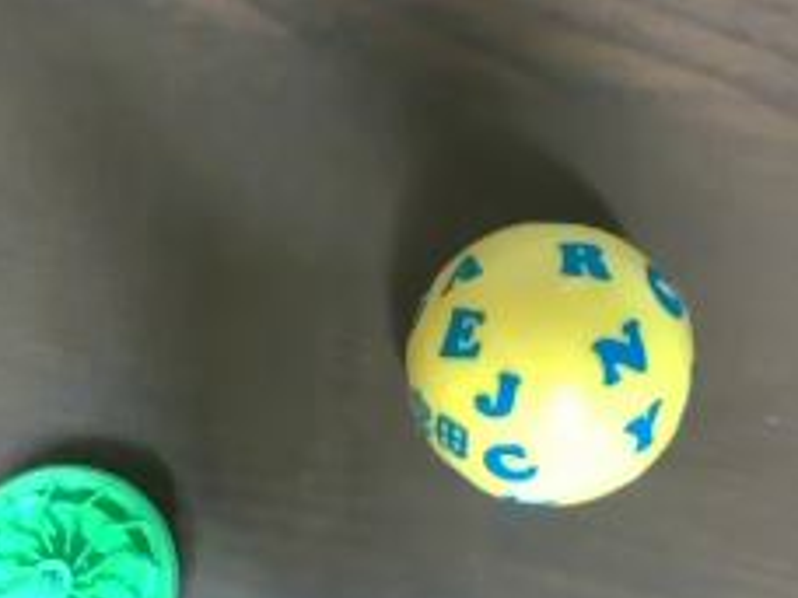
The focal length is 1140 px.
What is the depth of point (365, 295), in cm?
30.2
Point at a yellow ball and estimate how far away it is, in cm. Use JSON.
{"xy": [547, 358], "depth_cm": 23.7}
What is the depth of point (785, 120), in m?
0.33
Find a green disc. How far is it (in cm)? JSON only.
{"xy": [64, 550], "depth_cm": 25.5}
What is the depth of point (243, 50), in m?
0.32
